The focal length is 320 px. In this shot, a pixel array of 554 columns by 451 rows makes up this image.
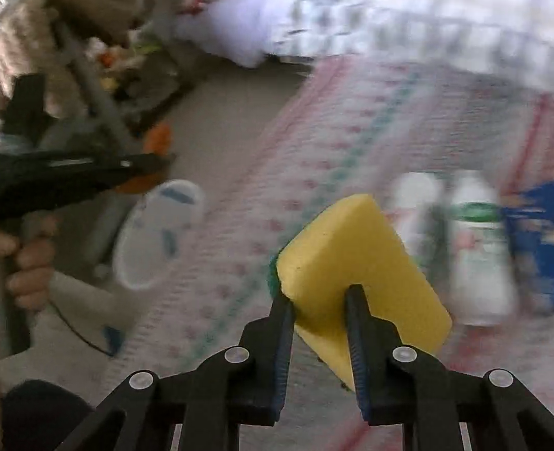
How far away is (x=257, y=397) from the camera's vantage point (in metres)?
0.068

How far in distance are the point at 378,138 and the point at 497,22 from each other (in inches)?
7.05

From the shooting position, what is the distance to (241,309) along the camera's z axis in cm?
27.9

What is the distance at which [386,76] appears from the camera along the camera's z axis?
1.171 ft

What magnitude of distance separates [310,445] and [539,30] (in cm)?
39.2

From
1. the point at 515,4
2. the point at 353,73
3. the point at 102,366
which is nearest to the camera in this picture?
the point at 515,4

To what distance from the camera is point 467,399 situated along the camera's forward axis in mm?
57

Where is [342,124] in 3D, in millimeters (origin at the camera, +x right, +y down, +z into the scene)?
(75, -117, 348)

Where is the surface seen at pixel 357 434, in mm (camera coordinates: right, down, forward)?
(49, 142, 176)

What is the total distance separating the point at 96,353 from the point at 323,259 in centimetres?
80.3

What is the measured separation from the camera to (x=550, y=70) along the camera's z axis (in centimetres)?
18.5

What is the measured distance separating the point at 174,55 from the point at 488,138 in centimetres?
183.3

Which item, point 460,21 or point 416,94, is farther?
point 416,94

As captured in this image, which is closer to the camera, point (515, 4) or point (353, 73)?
point (515, 4)

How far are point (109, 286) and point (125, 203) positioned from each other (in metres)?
0.311

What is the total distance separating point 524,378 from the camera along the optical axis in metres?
0.137

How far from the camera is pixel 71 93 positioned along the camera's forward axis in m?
0.753

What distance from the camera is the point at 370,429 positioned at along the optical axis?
17.4 cm

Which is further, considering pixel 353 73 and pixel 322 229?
pixel 353 73

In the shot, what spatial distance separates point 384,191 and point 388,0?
0.865 ft

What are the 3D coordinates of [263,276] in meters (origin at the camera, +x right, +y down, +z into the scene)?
(-0.013, 0.046, 0.288)

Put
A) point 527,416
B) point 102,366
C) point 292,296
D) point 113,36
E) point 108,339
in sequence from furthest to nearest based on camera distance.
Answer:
point 113,36, point 108,339, point 102,366, point 292,296, point 527,416

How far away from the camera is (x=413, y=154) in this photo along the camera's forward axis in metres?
0.276
